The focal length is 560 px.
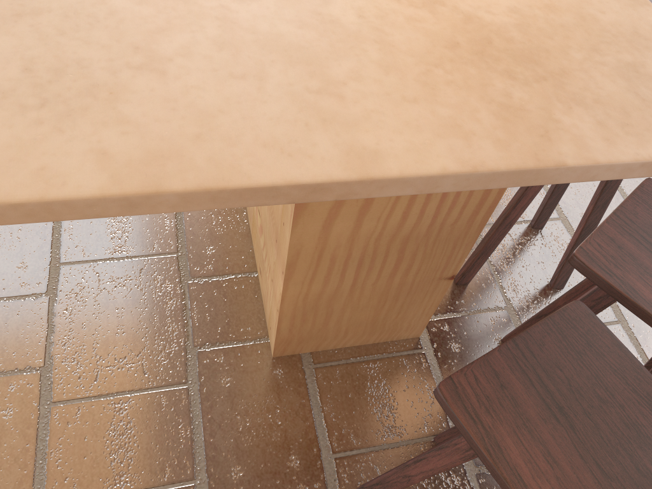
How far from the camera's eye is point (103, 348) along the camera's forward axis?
184 centimetres

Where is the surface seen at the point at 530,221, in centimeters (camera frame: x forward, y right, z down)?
(245, 89, -10)

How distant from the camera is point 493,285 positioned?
2217mm

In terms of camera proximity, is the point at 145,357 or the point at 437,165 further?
the point at 145,357

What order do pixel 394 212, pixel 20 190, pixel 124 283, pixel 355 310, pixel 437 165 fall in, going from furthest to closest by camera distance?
1. pixel 124 283
2. pixel 355 310
3. pixel 394 212
4. pixel 437 165
5. pixel 20 190

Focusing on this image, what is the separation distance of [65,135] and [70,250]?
150 cm

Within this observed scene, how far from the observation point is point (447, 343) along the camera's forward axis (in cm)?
203

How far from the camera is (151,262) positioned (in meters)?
2.06

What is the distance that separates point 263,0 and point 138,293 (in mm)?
1326

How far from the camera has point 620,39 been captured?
39.5 inches

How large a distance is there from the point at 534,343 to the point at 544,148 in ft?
1.44

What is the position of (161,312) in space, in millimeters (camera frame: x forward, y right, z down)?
(1950, -569, 234)

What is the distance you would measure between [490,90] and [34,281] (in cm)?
171

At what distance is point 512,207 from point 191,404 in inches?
48.1

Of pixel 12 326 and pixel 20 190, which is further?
pixel 12 326

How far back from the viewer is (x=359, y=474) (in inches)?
67.7

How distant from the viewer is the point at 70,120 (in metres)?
0.70

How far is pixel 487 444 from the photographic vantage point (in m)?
0.95

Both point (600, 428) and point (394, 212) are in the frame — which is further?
point (394, 212)

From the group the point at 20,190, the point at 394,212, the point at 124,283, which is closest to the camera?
the point at 20,190

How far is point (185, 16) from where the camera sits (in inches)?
34.0

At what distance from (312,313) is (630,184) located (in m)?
1.85

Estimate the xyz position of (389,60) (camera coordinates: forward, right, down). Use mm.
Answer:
(871, 98, -284)
